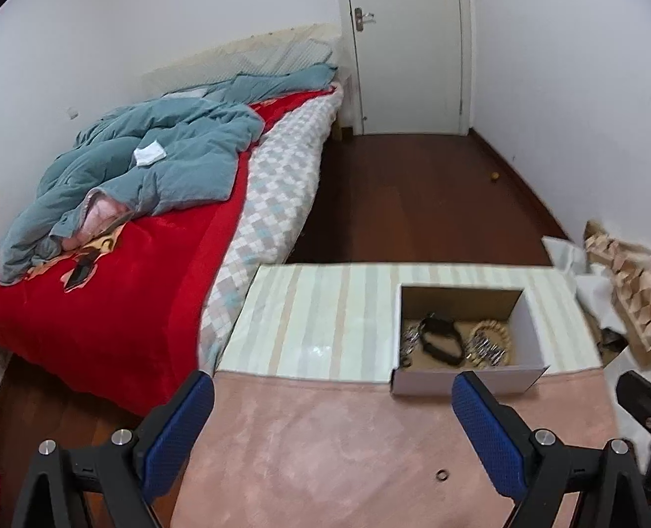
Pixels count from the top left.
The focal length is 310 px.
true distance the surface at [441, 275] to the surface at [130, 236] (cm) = 65.6
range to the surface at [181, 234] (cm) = 55.2
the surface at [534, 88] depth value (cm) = 107.9
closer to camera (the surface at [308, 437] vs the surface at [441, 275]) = surface at [308, 437]
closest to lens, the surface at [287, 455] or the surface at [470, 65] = surface at [287, 455]
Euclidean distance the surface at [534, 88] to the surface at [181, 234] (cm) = 167.7
